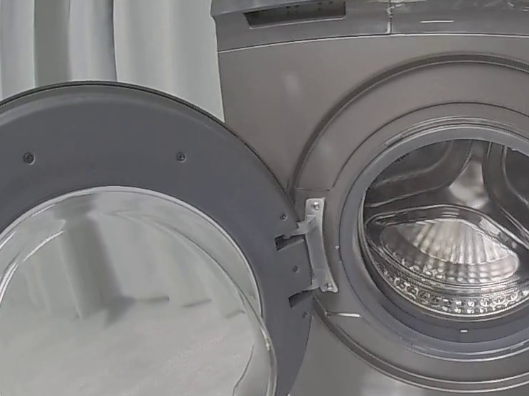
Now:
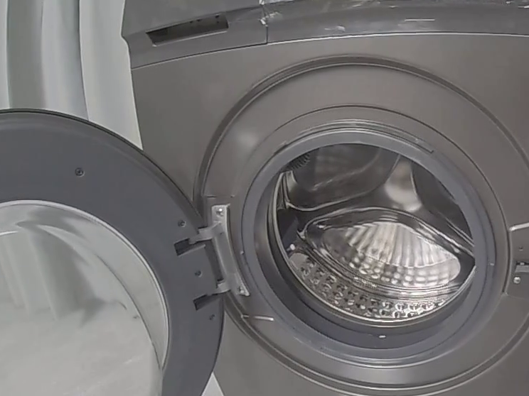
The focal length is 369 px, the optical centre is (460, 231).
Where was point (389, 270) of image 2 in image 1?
[453, 267]
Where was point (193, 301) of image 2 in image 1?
[288, 298]
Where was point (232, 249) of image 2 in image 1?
[324, 244]
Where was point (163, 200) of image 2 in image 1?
[266, 191]
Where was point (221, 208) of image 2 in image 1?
[316, 201]
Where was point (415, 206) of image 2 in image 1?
[480, 203]
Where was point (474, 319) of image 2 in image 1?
out of view
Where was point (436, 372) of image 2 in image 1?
[524, 364]
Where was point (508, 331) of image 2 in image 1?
out of view
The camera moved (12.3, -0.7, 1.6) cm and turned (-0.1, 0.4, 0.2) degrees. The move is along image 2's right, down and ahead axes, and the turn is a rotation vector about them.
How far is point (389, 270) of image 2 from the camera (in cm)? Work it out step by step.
Same point in image 1: (453, 267)
Lens distortion: small
With the camera's turn undone = (453, 267) rotated by (0.1, -0.4, -0.2) degrees = (451, 266)
Shift in x = 451 − 389 = 62 px
Pixels from centre = 451 − 460 = -9 px
Depth = (focal length × move right − pixels from centre × move ahead) ÷ shift = (369 × 12.3 − (-9) × 1.6) ÷ 62 = (4538.7 − (-14.4)) ÷ 62 = 4553.1 ÷ 62 = 73.4 cm
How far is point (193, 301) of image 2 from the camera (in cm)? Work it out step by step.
Same point in image 1: (288, 298)
Lens distortion: too large to triangulate
Estimated depth ≈ 39.4 cm
